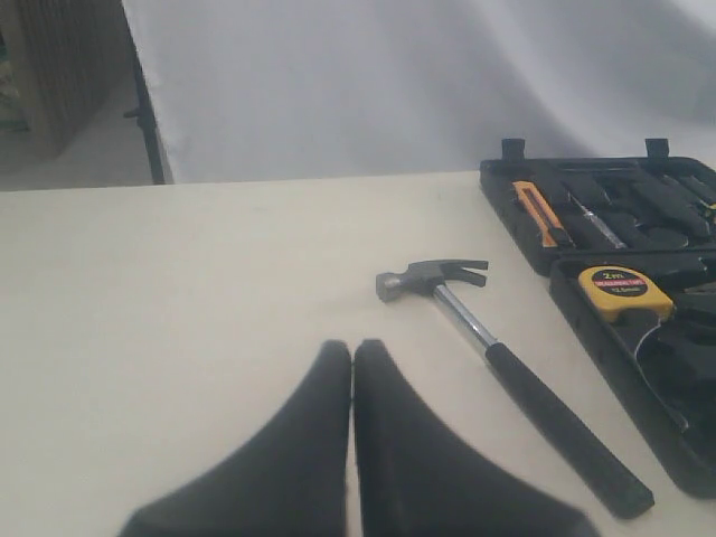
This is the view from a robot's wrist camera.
Query: Along the viewing direction, how far away is the hammer at (526, 386)? (Unit: inches) Leave out the unit.
Result: 14.2
Query: Please tell me the depth of the surface at (233, 160) as seen from the camera. (Unit: inches) Leave out the unit.
Result: 34.6
Query: I need to know: is the toolbox at (627, 369) over 40 in from the camera? Write 1 for yes and 0 for no.
Result: 0
Query: need distance the hammer at (526, 386) to the surface at (574, 37)
(Unit: inches) Leave out the unit.
Result: 23.2
